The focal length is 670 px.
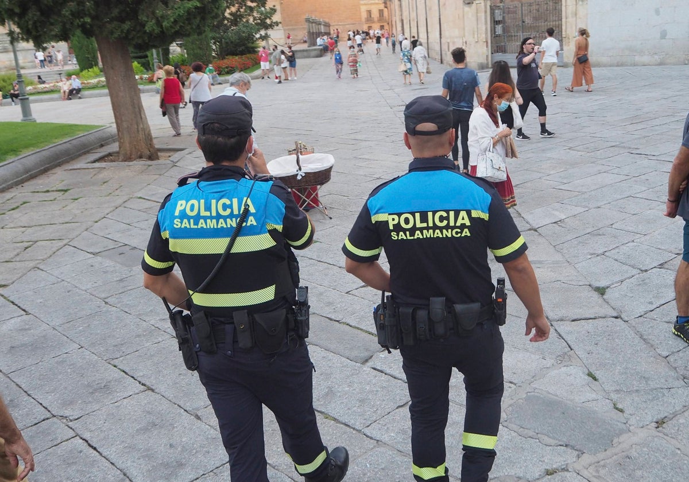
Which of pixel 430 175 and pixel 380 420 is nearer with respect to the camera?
pixel 430 175

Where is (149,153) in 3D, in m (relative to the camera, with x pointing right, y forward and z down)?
(-3.29, 11.31, -1.48)

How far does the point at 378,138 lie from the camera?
11.9 meters

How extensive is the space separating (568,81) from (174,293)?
55.4 ft

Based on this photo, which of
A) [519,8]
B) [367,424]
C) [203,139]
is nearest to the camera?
[203,139]

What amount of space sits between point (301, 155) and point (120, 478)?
4.64m

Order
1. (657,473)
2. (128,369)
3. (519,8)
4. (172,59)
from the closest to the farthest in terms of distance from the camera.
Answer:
(657,473)
(128,369)
(519,8)
(172,59)

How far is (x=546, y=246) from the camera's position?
6.05 meters

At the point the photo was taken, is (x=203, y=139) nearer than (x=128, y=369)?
Yes

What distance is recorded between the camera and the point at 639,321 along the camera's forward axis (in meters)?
4.44

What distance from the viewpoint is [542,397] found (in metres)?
3.63

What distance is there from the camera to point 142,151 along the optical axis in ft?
36.9

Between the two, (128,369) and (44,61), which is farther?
(44,61)

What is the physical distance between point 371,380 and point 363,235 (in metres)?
1.58

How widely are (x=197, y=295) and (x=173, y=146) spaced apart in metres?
10.5

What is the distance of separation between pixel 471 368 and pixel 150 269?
1303mm

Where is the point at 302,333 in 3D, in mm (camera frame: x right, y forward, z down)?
(-160, 2541, 350)

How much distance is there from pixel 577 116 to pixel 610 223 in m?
6.48

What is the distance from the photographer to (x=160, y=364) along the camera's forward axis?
170 inches

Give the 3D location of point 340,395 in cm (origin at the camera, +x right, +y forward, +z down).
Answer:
(-2, 381, 88)

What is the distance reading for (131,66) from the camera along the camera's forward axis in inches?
430

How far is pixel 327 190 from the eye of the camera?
8547 mm

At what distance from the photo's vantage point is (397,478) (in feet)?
10.1
